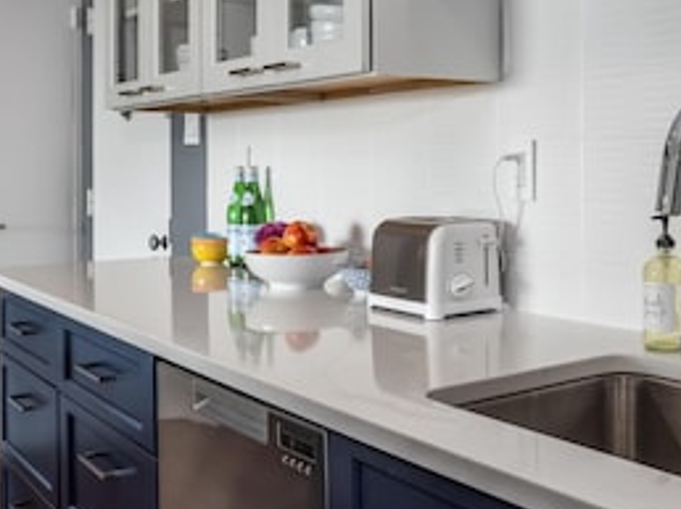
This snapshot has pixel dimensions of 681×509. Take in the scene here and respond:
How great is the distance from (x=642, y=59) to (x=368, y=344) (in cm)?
67

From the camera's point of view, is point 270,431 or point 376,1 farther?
point 376,1

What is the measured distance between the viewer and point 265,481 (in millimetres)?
1477

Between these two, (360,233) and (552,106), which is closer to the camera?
(552,106)

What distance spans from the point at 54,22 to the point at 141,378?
280 centimetres

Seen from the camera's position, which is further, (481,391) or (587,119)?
(587,119)

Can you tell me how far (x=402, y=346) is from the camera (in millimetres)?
1652

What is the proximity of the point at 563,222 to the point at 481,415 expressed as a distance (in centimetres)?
62

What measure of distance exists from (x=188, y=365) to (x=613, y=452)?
2.25 ft

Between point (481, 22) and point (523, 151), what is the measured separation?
271mm

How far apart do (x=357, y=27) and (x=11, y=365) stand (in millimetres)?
1428

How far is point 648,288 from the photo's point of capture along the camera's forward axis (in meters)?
1.48

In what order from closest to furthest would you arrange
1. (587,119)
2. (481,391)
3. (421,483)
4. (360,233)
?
(421,483)
(481,391)
(587,119)
(360,233)

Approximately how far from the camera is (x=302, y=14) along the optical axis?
2.06m

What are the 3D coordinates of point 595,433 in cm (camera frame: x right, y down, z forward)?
(38, 27, 147)

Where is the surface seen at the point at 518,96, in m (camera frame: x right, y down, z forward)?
(0.35, -0.31, 1.90)

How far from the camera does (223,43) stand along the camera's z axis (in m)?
2.38

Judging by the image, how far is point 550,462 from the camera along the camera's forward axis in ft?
3.20

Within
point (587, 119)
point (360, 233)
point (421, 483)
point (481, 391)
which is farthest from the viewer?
point (360, 233)

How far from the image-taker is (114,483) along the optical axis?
201 centimetres

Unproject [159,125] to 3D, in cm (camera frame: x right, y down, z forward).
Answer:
(-62, -46, 363)

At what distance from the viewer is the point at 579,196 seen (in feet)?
5.77

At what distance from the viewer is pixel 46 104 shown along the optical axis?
4.28 meters
